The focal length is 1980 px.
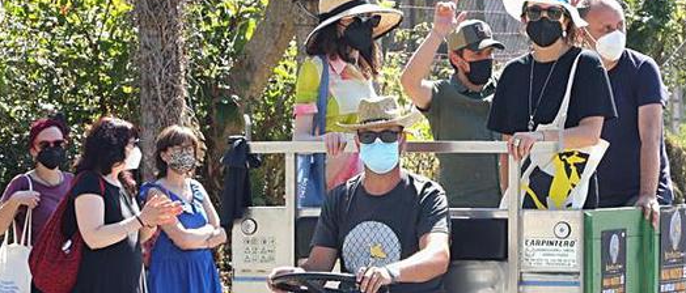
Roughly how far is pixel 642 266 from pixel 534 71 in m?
1.16

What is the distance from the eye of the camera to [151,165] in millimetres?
12762

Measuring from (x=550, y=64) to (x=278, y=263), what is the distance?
1.59m

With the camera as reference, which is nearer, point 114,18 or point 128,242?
point 128,242

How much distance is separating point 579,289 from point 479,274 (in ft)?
1.38

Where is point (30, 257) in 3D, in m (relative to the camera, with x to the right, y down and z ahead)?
(-1.60, 0.57, 10.39)

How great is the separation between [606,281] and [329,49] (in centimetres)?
253

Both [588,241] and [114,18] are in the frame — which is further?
[114,18]

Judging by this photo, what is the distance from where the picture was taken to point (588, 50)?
888 cm

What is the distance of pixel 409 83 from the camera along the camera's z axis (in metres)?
10.0

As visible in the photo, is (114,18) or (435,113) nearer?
(435,113)

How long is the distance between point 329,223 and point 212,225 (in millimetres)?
2561

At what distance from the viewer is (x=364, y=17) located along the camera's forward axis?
32.6ft

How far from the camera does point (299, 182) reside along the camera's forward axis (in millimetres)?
8386

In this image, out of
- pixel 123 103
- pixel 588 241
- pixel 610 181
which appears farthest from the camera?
pixel 123 103

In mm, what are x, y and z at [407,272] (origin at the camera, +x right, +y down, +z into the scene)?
(239, 467, 7325)

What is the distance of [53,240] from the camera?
10.2 metres

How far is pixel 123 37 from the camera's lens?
14008mm

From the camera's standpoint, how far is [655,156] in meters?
8.79

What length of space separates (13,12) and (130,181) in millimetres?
4008

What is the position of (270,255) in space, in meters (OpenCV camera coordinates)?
(-0.30, 0.45, 8.25)

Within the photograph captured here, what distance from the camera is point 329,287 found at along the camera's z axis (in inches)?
285

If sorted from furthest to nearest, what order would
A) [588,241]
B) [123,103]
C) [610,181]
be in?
1. [123,103]
2. [610,181]
3. [588,241]
